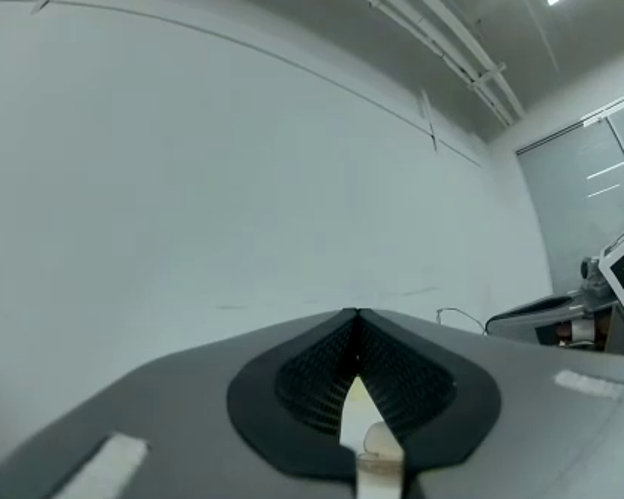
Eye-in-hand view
* **nearer to lens (the surface at (313, 33) / the surface at (264, 87)):** The surface at (264, 87)
* **measured depth of the surface at (242, 230):** 0.687 metres
* **the surface at (364, 246) depth value:** 0.887 metres
* **farther from lens, the surface at (246, 161) or the surface at (548, 115):** The surface at (548, 115)
* **viewer distance to the surface at (459, 128):** 1.581 metres
* **distance between the surface at (364, 246) and the surface at (459, 128):** 1.709 metres
